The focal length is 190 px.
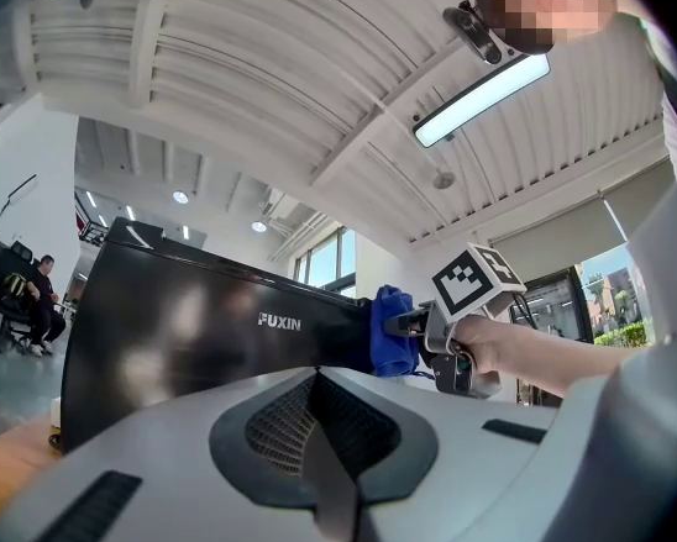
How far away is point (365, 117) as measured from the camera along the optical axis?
136.5 centimetres

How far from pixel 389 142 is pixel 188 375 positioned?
6.822 feet

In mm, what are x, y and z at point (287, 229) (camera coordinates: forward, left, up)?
(6595, 1857, 1559)

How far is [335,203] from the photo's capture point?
2053 mm

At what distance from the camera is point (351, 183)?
203.6 cm

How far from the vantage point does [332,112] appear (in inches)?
52.61

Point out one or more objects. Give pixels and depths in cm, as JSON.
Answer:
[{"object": "fridge door", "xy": [194, 333], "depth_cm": 13.9}, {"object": "cloth", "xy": [389, 351], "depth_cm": 26.2}]

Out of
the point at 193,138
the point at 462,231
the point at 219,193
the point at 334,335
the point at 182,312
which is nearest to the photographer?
the point at 182,312

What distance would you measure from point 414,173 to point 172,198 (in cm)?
691.8

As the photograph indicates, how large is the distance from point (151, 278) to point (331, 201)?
6.733 ft

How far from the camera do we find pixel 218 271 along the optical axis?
0.170 meters

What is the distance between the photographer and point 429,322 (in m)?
0.199

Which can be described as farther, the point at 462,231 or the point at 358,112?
the point at 462,231

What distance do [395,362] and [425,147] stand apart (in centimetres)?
162.1

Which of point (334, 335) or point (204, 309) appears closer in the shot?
point (204, 309)

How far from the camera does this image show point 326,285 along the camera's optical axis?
520.7 centimetres

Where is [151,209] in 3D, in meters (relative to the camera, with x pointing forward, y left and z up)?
(4.137, 5.929, 2.096)

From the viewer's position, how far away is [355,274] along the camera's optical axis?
4.410 meters
